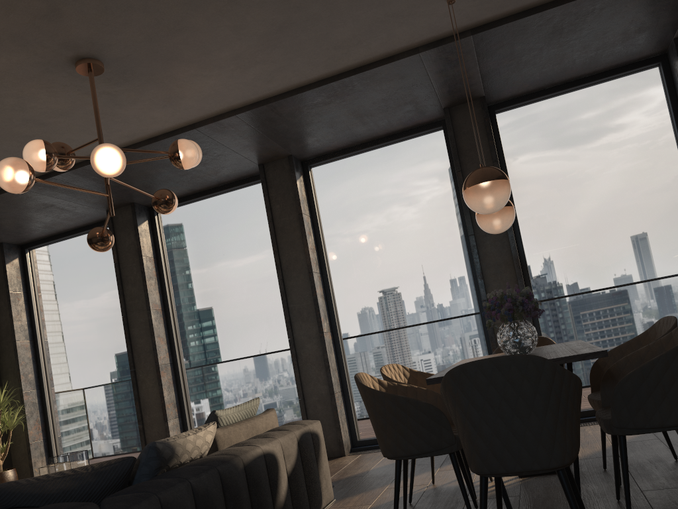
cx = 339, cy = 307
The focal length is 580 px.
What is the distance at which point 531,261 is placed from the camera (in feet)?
17.7

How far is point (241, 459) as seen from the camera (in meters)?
2.68

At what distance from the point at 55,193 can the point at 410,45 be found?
12.2 ft

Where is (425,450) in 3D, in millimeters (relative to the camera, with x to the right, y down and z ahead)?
(419, 690, 2838)

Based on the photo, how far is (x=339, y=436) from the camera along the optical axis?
5.61 metres

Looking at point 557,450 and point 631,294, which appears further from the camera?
point 631,294

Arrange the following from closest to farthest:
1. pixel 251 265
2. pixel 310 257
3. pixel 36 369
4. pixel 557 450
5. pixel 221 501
pixel 557 450 → pixel 221 501 → pixel 310 257 → pixel 251 265 → pixel 36 369

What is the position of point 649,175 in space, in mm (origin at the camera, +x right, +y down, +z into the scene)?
(2703, -1148, 5084)

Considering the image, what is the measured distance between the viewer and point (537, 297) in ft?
17.6

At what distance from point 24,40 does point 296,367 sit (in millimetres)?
3493

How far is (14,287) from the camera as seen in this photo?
7038 millimetres

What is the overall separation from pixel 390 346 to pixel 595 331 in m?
1.87

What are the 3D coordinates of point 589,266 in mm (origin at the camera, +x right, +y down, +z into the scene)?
(2237, -369, 5220)

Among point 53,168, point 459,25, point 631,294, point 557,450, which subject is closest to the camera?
point 557,450

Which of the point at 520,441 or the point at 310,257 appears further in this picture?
the point at 310,257

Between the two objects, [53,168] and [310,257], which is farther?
[310,257]

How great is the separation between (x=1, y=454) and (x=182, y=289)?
2.64 m

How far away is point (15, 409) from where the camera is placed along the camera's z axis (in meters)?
6.56

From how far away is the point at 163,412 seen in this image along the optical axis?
6243 mm

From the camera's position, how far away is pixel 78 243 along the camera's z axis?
7022mm

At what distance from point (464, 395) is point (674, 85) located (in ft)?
14.1

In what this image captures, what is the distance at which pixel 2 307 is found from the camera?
277 inches

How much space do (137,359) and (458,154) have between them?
157 inches
